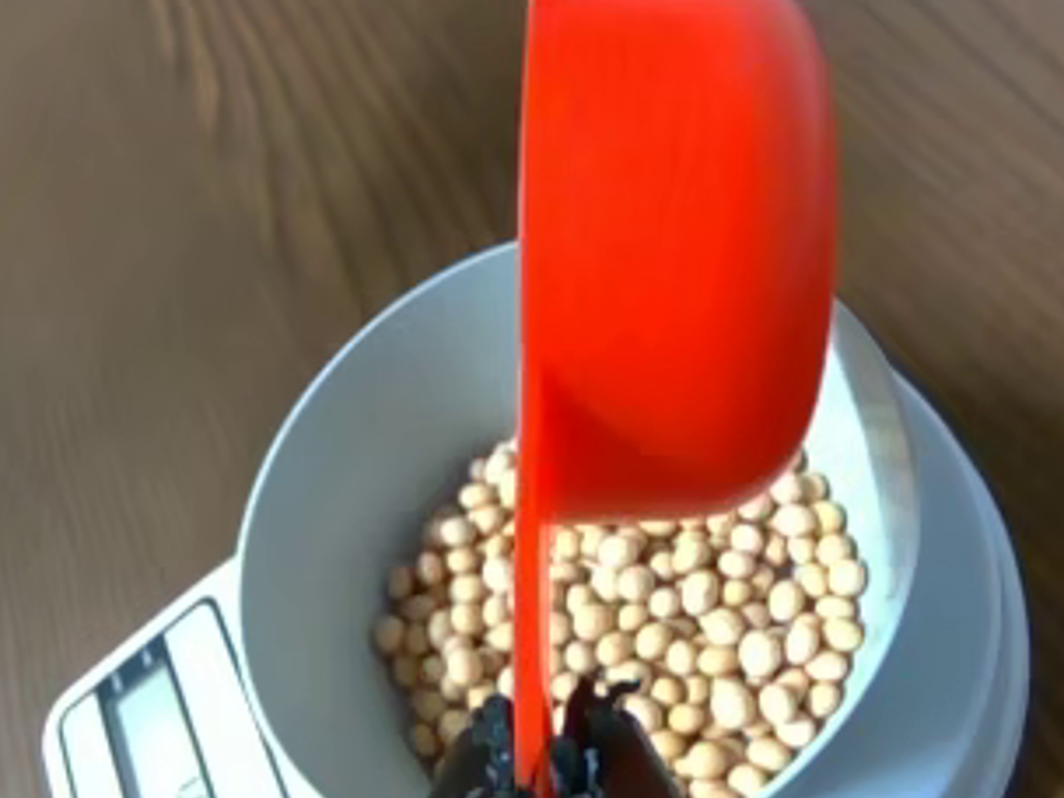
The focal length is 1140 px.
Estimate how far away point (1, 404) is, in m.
0.40
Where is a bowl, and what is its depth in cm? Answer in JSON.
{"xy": [407, 400], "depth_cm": 23.6}
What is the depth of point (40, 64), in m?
0.51
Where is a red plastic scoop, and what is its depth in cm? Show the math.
Position in the image: (680, 180)
Edges: (524, 370), (822, 373)
Size in pixels = √((822 − 524)² + (373 − 370)²) = 298 px
Physical size ≈ 2.8 cm
Distance = focal length × physical size / size in pixels = 1140 × 2.8 / 298 = 10.7 cm
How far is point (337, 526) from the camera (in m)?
0.23
